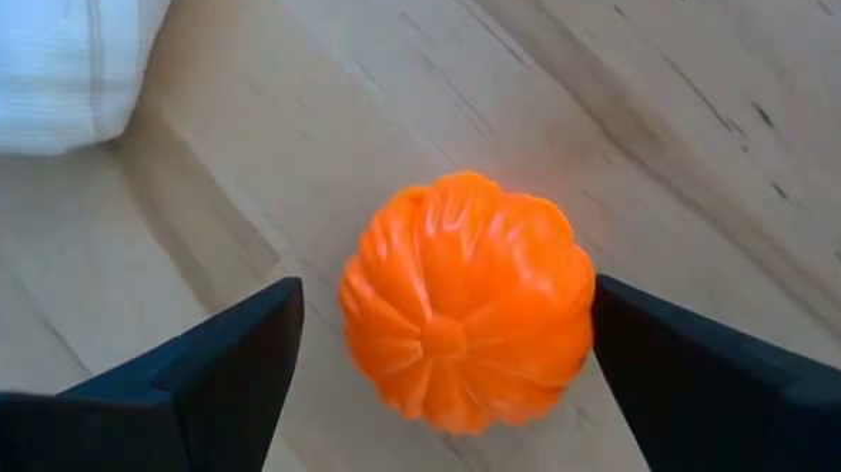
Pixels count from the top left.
The distance from the gripper fingertips to the orange pumpkin at pixel 465,317 is what? Roughly is fine.
Answer:
About 0.02 meters straight-line.
